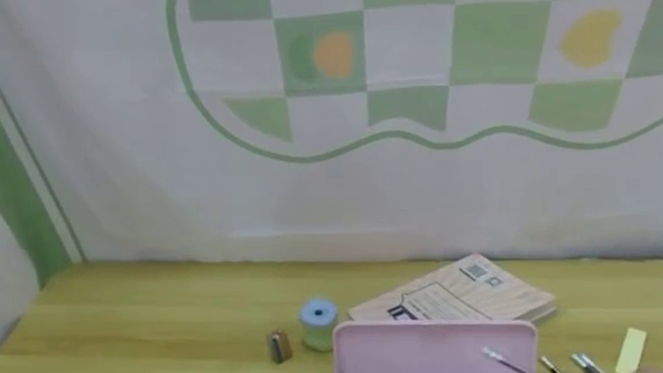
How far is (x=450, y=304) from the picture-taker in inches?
26.14

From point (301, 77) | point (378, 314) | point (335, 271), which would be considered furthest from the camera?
point (335, 271)

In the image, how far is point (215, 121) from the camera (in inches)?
24.78

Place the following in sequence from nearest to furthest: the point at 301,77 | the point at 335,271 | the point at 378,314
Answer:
the point at 301,77 < the point at 378,314 < the point at 335,271

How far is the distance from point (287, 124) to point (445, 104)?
171 millimetres

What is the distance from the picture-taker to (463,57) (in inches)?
22.28

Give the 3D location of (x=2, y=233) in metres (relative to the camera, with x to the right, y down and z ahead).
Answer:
(-0.402, 0.064, 0.675)

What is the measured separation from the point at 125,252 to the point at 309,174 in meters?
0.312

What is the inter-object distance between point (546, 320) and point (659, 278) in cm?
18.0

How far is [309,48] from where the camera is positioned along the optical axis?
22.47 inches

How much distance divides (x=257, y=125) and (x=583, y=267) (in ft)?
1.564

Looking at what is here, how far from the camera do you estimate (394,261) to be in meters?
0.778

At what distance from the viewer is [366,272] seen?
2.507ft

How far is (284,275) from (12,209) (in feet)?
1.176

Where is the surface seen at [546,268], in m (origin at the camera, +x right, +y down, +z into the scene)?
(0.291, 0.124, 0.739)

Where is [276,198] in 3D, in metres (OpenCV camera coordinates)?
(-0.069, 0.018, 0.704)

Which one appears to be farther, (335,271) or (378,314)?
(335,271)

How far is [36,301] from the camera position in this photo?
0.743m

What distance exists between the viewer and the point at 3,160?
2.250ft

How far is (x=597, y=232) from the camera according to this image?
72.7cm

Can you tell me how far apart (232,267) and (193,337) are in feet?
0.486
